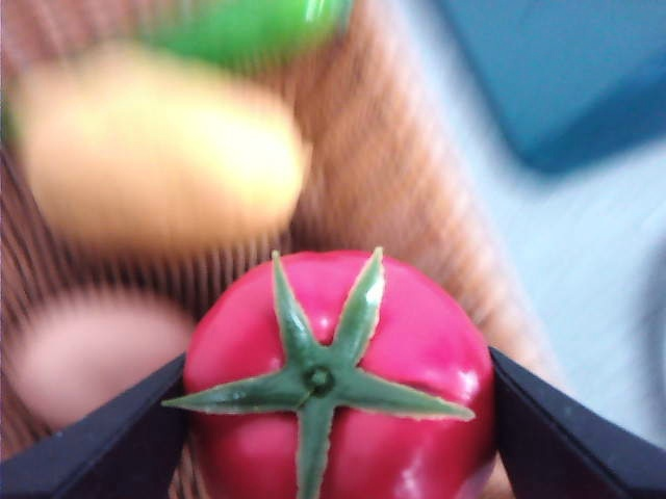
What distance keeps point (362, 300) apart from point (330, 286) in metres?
0.011

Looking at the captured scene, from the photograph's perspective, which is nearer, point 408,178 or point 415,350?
point 415,350

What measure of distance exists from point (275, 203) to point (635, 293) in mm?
210

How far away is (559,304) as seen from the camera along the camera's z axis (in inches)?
10.15

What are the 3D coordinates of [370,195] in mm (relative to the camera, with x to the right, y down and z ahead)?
(13, -24, 205)

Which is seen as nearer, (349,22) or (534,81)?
(349,22)

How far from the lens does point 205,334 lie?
0.115 m

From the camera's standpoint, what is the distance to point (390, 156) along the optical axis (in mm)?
195

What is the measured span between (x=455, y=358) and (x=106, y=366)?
4.94 inches

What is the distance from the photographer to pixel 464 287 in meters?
0.179

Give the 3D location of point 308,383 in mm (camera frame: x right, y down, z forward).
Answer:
(-7, 29, 101)

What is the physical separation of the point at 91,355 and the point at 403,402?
123 mm

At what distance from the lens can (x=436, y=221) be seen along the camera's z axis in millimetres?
186

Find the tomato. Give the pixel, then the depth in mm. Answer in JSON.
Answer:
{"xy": [339, 381], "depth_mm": 102}

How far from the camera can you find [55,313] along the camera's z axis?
0.185m

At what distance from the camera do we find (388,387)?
0.331 feet

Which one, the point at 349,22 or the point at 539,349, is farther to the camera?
the point at 539,349

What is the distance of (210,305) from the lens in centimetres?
20.7
